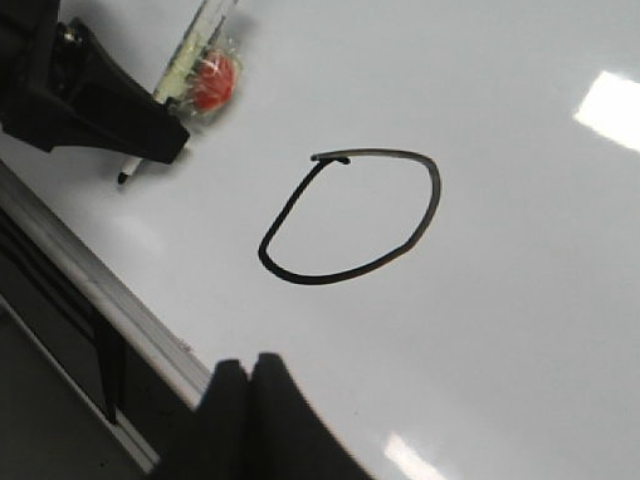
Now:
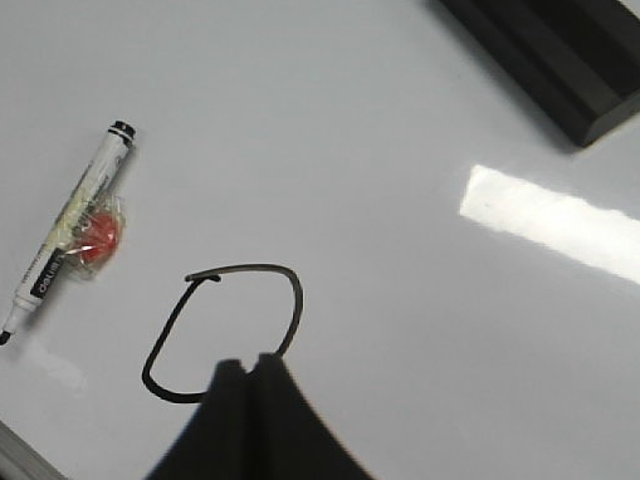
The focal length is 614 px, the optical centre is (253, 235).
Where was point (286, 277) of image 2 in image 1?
[423, 166]
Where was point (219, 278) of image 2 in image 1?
[348, 160]
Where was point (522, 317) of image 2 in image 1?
out of view
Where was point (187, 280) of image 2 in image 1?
[313, 160]
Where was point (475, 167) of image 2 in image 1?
out of view
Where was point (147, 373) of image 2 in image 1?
[264, 250]
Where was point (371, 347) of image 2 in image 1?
[514, 251]
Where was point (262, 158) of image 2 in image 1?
[413, 28]
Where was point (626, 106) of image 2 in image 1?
out of view
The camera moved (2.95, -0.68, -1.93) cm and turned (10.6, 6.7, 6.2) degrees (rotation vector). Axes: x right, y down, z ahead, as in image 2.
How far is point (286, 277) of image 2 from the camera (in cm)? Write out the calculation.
Same point in image 1: (423, 166)
Lens distortion: small
Corrected for the turn = (423, 166) rotated by (-10.6, -6.7, -6.2) degrees = (345, 267)
Shift in x = 345 - 286 = 59 px
Pixels from centre = 345 - 253 = 92 px
Depth = (focal length * move right - pixels from centre * move ahead) / shift = (614 * 2.95 - 92 * (-1.93)) / 59 = (1811.3 - (-177.56)) / 59 = 1988.86 / 59 = 33.7 cm
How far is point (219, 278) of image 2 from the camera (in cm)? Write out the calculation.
Same point in image 1: (348, 160)
Lens distortion: small
Corrected for the turn = (348, 160) rotated by (-10.6, -6.7, -6.2) degrees = (273, 268)
Shift in x = 273 - 219 = 54 px
Pixels from centre = 273 - 253 = 20 px
Depth = (focal length * move right - pixels from centre * move ahead) / shift = (614 * 2.95 - 20 * (-1.93)) / 54 = (1811.3 - (-38.6)) / 54 = 1849.9 / 54 = 34.3 cm
